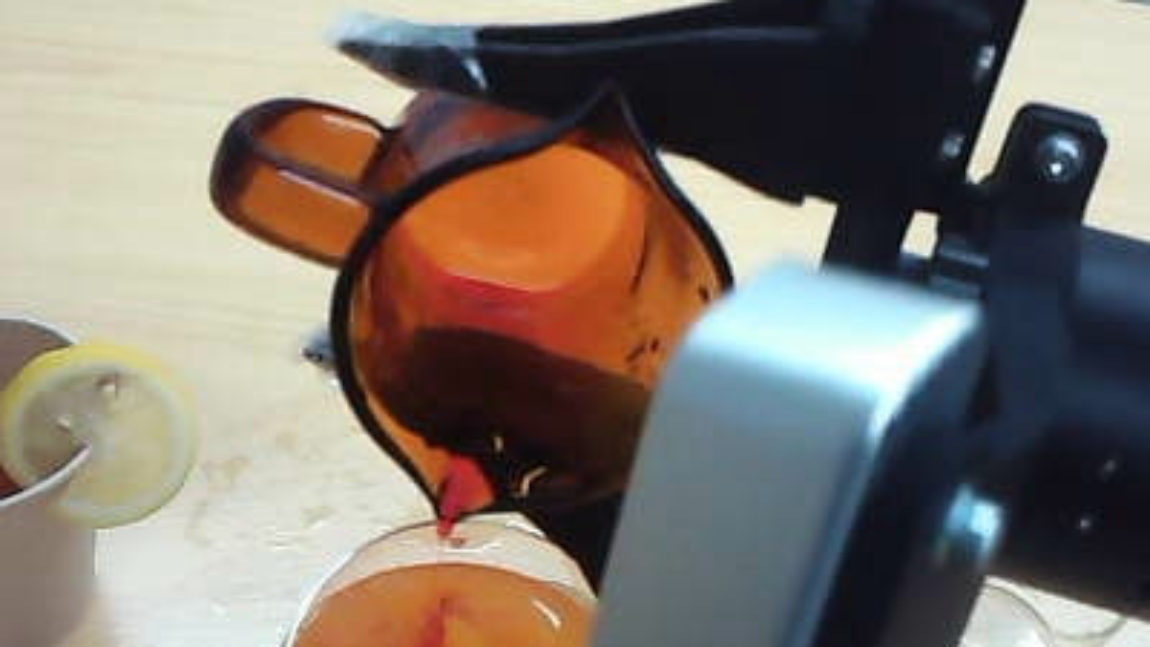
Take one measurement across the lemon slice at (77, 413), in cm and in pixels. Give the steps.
Physical size ≈ 5.3 cm
Edges: (17, 372), (181, 485)
Apparent size = √((181 − 17)² + (485 − 372)²) = 199 px
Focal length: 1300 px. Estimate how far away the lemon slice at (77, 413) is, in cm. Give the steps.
Distance from the camera = focal length × physical size ÷ apparent size = 1300 × 5.3 ÷ 199 = 34.6 cm
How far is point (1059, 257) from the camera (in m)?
0.182
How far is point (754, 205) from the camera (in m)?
0.656
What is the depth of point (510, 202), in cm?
18.7
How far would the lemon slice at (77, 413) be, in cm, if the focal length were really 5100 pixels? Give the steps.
Distance from the camera = focal length × physical size ÷ apparent size = 5100 × 5.3 ÷ 199 = 135.8 cm
